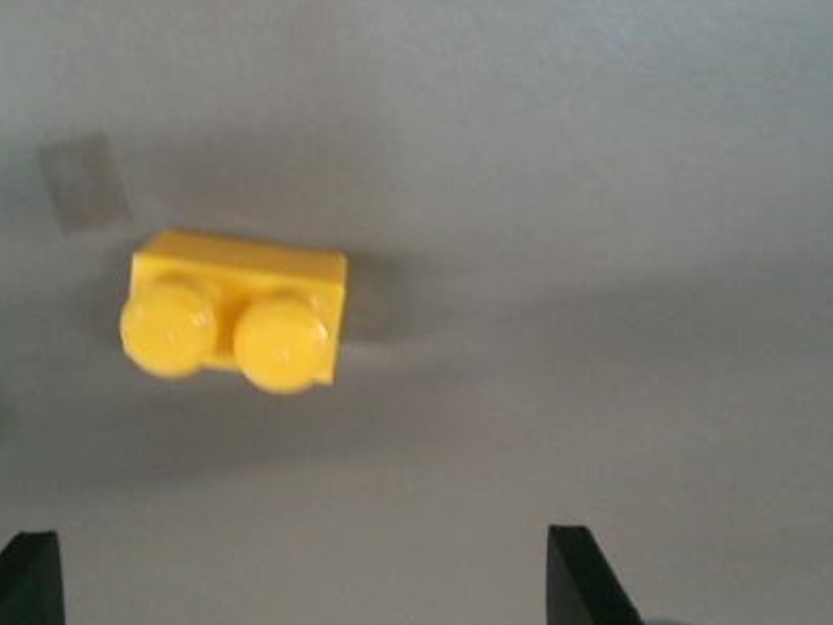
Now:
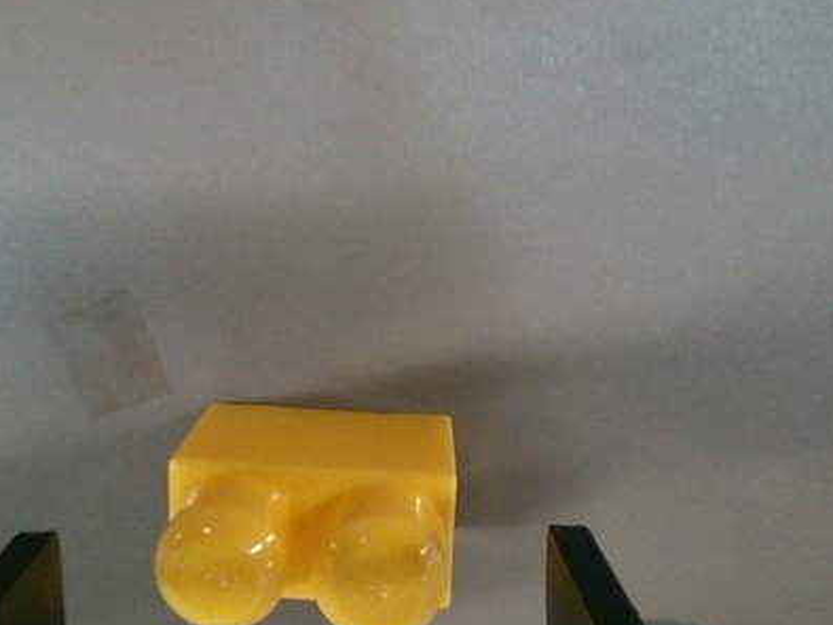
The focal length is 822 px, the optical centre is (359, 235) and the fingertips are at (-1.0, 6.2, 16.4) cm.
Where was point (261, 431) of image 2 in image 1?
[202, 247]
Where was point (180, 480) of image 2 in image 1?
[140, 270]
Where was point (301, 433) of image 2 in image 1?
[232, 251]
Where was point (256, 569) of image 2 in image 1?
[194, 333]
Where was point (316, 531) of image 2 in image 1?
[239, 314]
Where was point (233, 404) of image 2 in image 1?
[180, 229]
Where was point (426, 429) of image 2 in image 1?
[325, 259]
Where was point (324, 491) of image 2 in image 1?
[247, 289]
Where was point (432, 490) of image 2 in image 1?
[325, 293]
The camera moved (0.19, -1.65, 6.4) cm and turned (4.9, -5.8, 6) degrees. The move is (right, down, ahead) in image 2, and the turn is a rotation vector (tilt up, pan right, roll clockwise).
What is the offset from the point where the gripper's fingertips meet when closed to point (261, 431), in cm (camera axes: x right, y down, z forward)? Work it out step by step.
Match in image 1: (202, 247)
Lens distortion: small
Corrected for the turn = (202, 247) rotated by (-4.9, 5.8, -6) degrees = (292, 329)
Disparity in y = 329 - 431 = -102 px
Pixels from centre = 329 - 235 = 94 px
Depth = (focal length × move down - pixels from centre × move ahead) / disparity = (822 × (-1.65) - 94 × 6.4) / (-102) = (-1356.3 - 601.6) / (-102) = -1957.9 / (-102) = 19.2 cm
Right of the camera = (x - centre x) × depth / focal length = (261 - 359) × 19.2 / 822 = -2.3 cm
Down from the camera = (y - centre y) × depth / focal length = (431 - 235) × 19.2 / 822 = 4.6 cm
From the fingertips = (right, down, depth) - fingertips = (-2.3, 4.6, 19.2) - (-1.0, 6.2, 16.4) = (-1.3, -1.6, 2.8) cm
Between the fingers? no
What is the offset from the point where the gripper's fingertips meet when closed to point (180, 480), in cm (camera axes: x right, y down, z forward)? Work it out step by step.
Match in image 1: (140, 270)
Lens distortion: small
Corrected for the turn = (140, 270) rotated by (-4.9, 5.8, -6) degrees = (234, 357)
Disparity in y = 357 - 480 = -123 px
Pixels from centre = 357 - 235 = 122 px
Depth = (focal length × move down - pixels from centre × move ahead) / disparity = (822 × (-1.65) - 122 × 6.4) / (-123) = (-1356.3 - 780.8) / (-123) = -2137.1 / (-123) = 17.4 cm
Right of the camera = (x - centre x) × depth / focal length = (180 - 359) × 17.4 / 822 = -3.8 cm
Down from the camera = (y - centre y) × depth / focal length = (480 - 235) × 17.4 / 822 = 5.2 cm
From the fingertips = (right, down, depth) - fingertips = (-3.8, 5.2, 17.4) - (-1.0, 6.2, 16.4) = (-2.8, -1.0, 1.0) cm
Between the fingers? maybe
